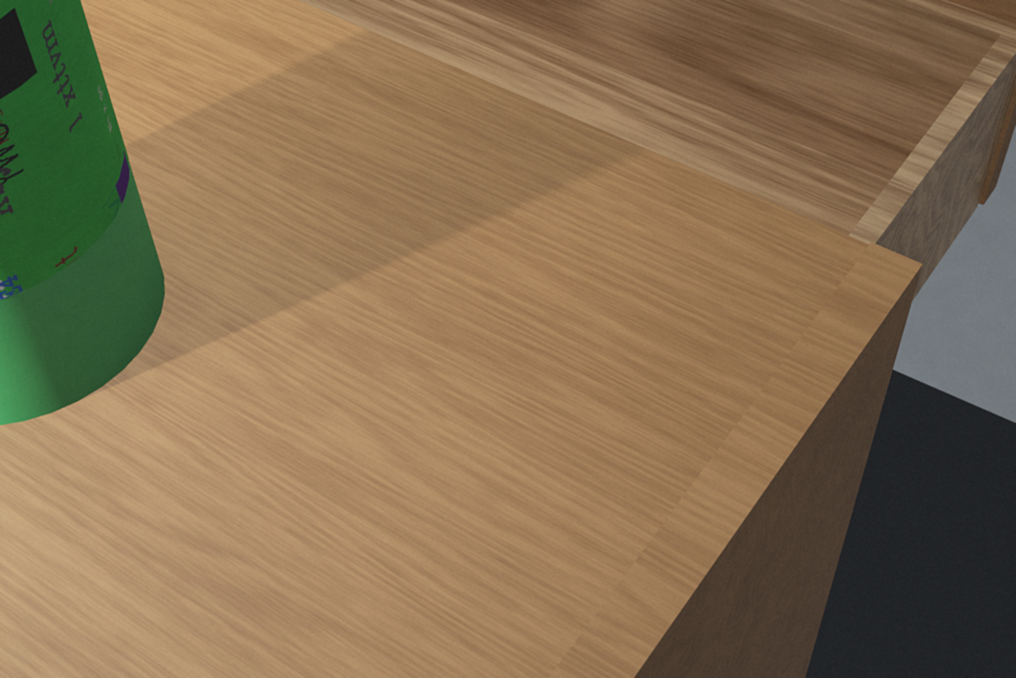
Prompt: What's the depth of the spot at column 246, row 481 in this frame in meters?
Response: about 0.319 metres

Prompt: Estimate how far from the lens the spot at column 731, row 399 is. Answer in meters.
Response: about 0.331 metres

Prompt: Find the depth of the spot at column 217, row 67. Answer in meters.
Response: about 0.419 metres

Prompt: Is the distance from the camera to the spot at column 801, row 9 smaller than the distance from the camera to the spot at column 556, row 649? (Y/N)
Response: N

